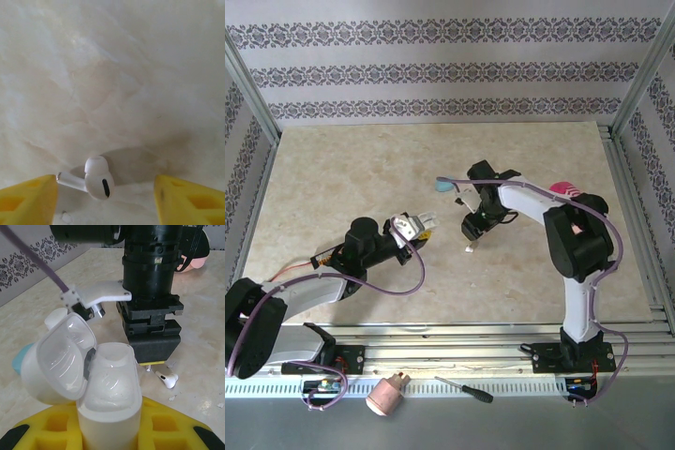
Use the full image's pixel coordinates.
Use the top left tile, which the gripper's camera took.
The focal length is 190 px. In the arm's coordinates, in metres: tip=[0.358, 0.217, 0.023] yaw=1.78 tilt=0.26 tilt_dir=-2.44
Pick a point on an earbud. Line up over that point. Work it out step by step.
Earbud: pixel (95, 178)
Going straight down, the gripper lands at: (107, 178)
Offset right in the picture: about -0.005 m
Offset up in the picture: about 0.000 m
Picture right, in the arm's axes = (cos(yaw), sin(yaw)) = (cos(1.78), sin(1.78)) = (-0.208, 0.978)
Picture up, in the arm's axes = (-sin(yaw), cos(yaw)) = (-0.978, -0.208)
Move = offset right * picture right + offset up * picture up = -0.005 * (-0.208, 0.978) + 0.000 * (-0.978, -0.208) = (0.001, -0.005) m
Target = tip + move = (0.358, 0.217) + (0.001, -0.005) = (0.359, 0.212) m
Distance to move = sqrt(0.001^2 + (-0.005)^2) = 0.005 m
Lined up before the move (within 0.02 m)? 0.005 < 0.02, so yes
